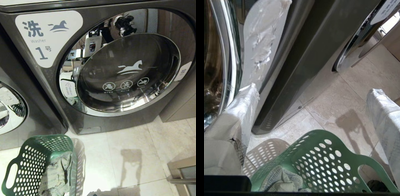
How far would I have to move to get from the basket located at [330, 163] to the clothes located at [281, 182] in a straight line? I need it in m.
Answer: 0.203
How far would I have to move to get from pixel [283, 37] to pixel [257, 30] in a straight line? I need it in m.
Answer: 0.066
How far would I have to move to get from pixel [291, 135] to pixel [276, 145] in a straight line? I need it in m.
Answer: 0.078
How far would I have to move to get from pixel [265, 20] to pixel [269, 107] in a straight line? I need it in m.
Answer: 0.376
Is the clothes located at [281, 182] or the basket located at [330, 163] the nearer one?
Answer: basket
Pixel [257, 30] is how far from the camera? I need it in m.
Answer: 0.102
Pixel [262, 157] closer than pixel [283, 37]?
Answer: No
Tell me the distance between the camera and pixel [269, 107]. I need it in m.
Answer: 0.468
